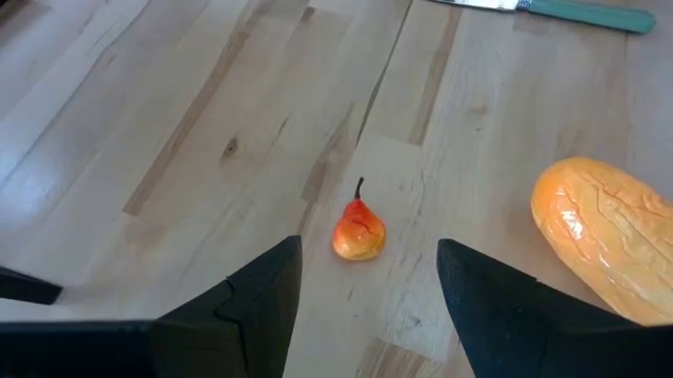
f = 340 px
Is the gripper's horizontal pixel coordinate smaller or larger than the pale green handle's, when x is measured from the left edge of the camera image?
Smaller.

If a horizontal line swept down the image from its top edge, which would it touch first, the yellow-orange oblong fruit at [602, 214] or the pale green handle?
The pale green handle.

Which way should the pale green handle be pushed to move it toward the nearest side edge of the photo, right or left?
Right.

In the camera's view, would moving the gripper a little to the left bring it sideways nearer to the yellow-orange oblong fruit at [602, 214]?
No.

Pulled directly away from the camera, would the yellow-orange oblong fruit at [602, 214] lead the way ahead of the pale green handle?
No.

Which would a tape measure from the camera show a bigger reading for, the yellow-orange oblong fruit at [602, 214] or the pale green handle?
The pale green handle.

